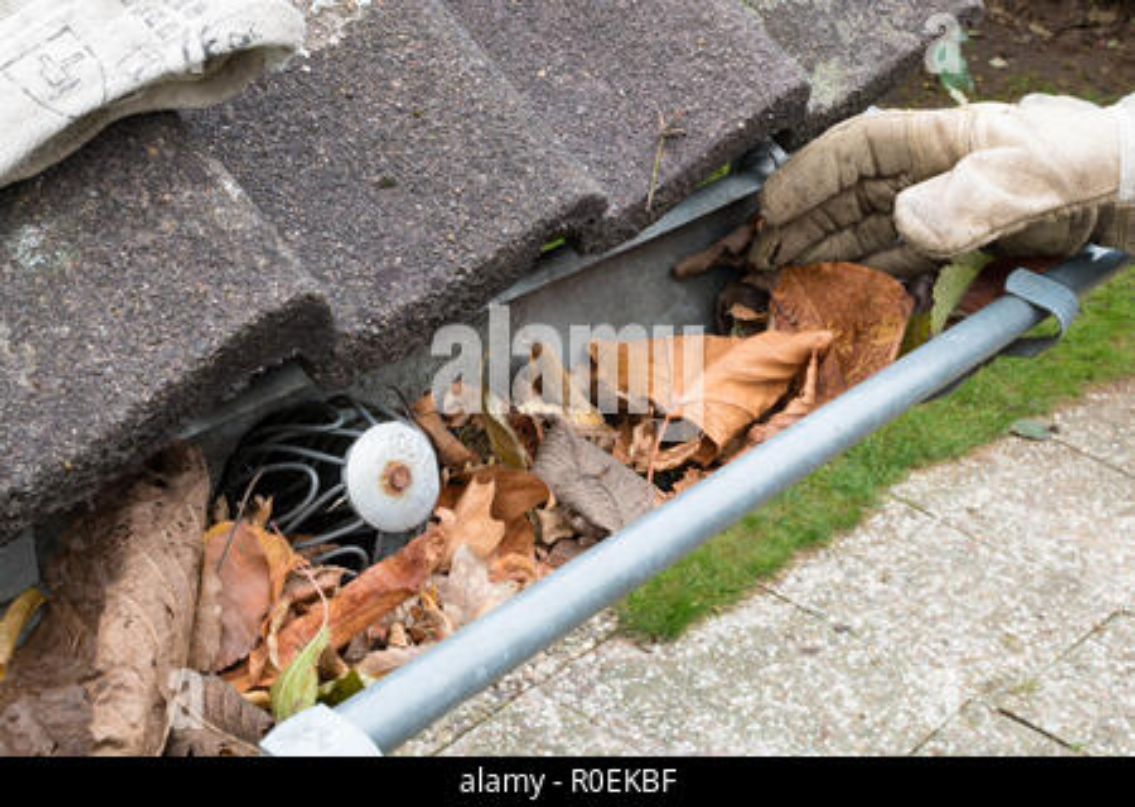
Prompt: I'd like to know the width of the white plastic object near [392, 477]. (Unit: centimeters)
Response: approx. 4.8 cm

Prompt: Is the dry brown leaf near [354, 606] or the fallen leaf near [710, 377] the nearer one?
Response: the dry brown leaf

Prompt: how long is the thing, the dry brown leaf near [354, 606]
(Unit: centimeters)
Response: approx. 11.5 cm

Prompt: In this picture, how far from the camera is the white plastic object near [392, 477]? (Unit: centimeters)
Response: approx. 89.7 cm

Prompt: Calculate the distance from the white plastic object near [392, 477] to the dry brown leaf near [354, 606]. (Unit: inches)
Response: approx. 2.4 in

